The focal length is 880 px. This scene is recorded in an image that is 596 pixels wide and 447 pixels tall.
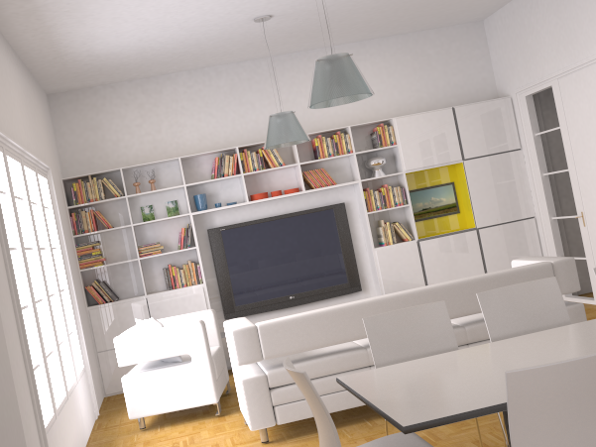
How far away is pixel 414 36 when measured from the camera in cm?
1081

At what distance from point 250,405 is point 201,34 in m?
4.04

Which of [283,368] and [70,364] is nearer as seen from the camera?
[283,368]

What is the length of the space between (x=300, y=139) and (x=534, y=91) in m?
3.18

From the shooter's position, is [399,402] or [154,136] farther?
[154,136]

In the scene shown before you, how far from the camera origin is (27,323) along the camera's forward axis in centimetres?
594

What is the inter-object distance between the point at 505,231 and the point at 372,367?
4.69 metres

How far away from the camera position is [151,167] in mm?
10181

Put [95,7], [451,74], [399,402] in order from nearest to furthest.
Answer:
1. [399,402]
2. [95,7]
3. [451,74]

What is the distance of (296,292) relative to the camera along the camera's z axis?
407 inches

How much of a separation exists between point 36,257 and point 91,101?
3773 mm

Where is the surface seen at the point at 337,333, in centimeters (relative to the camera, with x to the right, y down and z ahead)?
(28, 79, 629)

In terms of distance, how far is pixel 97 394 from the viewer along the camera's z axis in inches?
359

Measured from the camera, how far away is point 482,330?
6.46 m

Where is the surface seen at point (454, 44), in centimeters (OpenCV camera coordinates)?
(193, -222, 1088)

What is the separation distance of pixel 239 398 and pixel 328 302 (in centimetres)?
382

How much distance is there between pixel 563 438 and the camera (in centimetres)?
286

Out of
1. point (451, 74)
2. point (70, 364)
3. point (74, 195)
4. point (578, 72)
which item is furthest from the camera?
point (451, 74)

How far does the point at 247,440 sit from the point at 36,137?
3599 millimetres

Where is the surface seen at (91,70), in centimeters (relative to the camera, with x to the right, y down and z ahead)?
(-219, -162, 930)

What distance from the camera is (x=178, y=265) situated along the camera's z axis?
1020cm

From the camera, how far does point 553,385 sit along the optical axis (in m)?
2.80

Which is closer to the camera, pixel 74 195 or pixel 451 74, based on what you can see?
pixel 74 195
